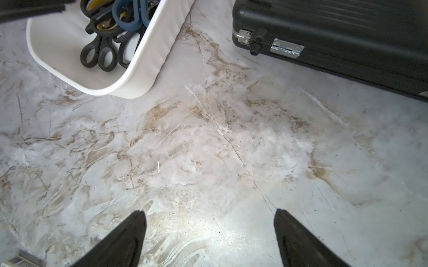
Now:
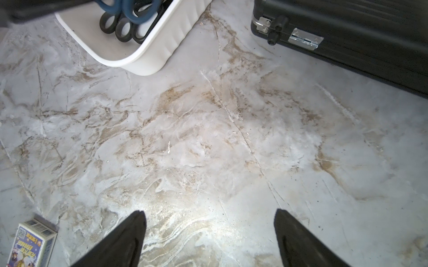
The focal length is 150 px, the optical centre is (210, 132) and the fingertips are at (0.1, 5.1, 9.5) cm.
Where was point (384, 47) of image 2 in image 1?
[363, 52]
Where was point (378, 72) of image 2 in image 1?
[361, 75]
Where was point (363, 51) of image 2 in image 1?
[343, 57]
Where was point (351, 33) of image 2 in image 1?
[330, 40]
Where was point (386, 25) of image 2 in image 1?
[362, 31]
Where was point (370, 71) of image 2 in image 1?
[353, 75]
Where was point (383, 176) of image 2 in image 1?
[378, 178]
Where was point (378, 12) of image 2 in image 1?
[353, 20]
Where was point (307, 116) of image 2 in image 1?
[296, 124]
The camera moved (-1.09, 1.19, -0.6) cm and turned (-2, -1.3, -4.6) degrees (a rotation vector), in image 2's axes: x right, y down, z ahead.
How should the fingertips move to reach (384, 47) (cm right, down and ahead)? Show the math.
In image 1: (363, 52)
Lens distortion: small
Corrected for the turn = (363, 52) rotated by (2, 1.3, 4.6) degrees = (380, 56)
Parallax in y = 56 - 47 = 9 px, too small to triangulate
Depth ≈ 14.0 cm
Right of the camera ≈ 16.3 cm
Down from the camera ≈ -7.5 cm
Offset = (right, down, depth) - fingertips = (16.3, -7.5, 14.0) - (0.1, 5.1, 9.5) = (16.2, -12.6, 4.5) cm
Is that point where the fingertips would close? no
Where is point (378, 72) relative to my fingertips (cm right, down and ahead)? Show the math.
In image 1: (361, 75)
Lens distortion: small
Corrected for the turn = (361, 75) rotated by (2, 1.3, 4.6) degrees = (375, 80)
Parallax in y = 80 - 72 = 8 px, too small to triangulate
Depth ≈ 16.5 cm
Right of the camera ≈ 18.5 cm
Down from the camera ≈ -6.2 cm
Offset = (right, down, depth) - fingertips = (18.5, -6.2, 16.5) - (0.1, 5.1, 9.5) = (18.4, -11.3, 7.0) cm
Is that point where the fingertips would close? no
